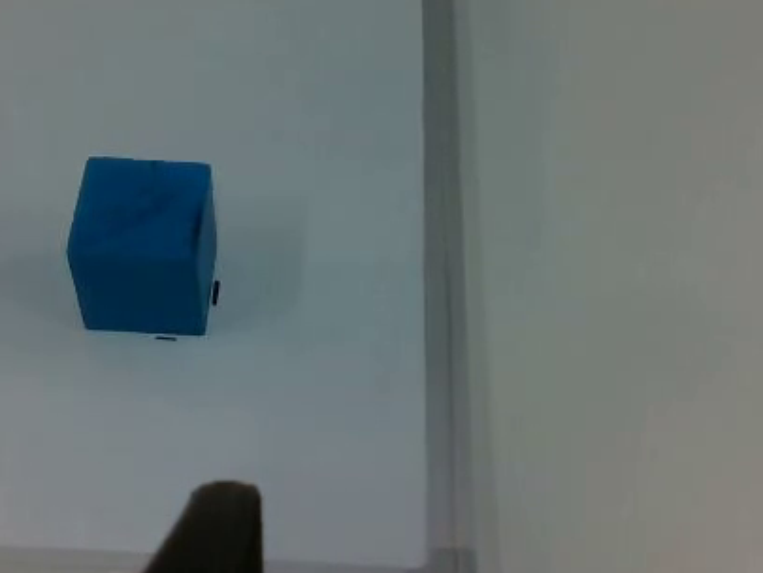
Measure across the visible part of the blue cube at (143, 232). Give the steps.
Actual size ≈ 6.8 cm
Edges: (143, 161), (143, 332)
Size in the image = 332 - 161 = 171 px
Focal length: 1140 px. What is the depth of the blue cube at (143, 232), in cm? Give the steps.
Depth = focal length * actual size / size in the image = 1140 * 6.8 / 171 = 45.3 cm
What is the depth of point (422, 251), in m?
0.491
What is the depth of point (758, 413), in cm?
44.4
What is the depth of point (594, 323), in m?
0.471
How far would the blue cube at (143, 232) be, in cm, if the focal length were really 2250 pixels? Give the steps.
Depth = focal length * actual size / size in the image = 2250 * 6.8 / 171 = 89.5 cm
